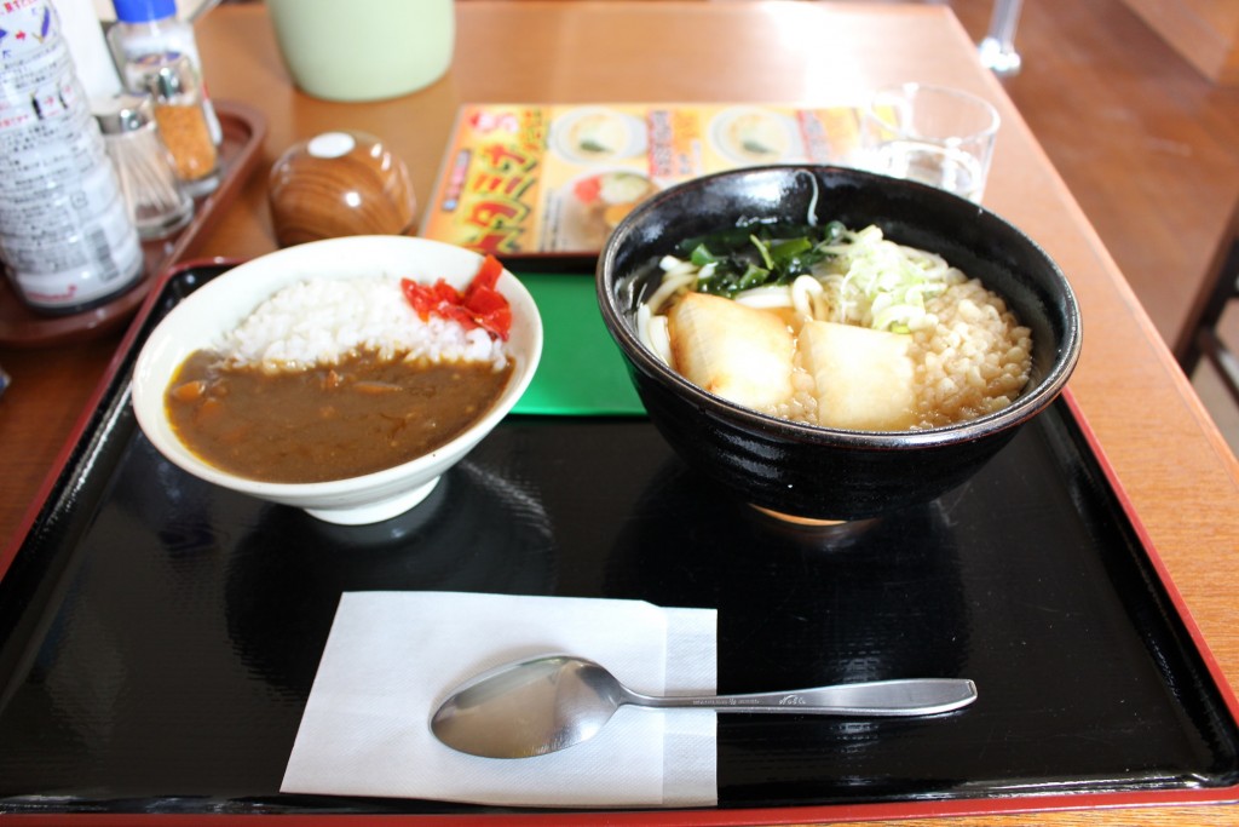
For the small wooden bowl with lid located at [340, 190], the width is 72 millimeters.
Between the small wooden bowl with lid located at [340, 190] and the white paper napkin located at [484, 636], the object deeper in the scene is the small wooden bowl with lid.
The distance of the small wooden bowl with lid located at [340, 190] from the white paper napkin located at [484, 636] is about 268 millimeters.
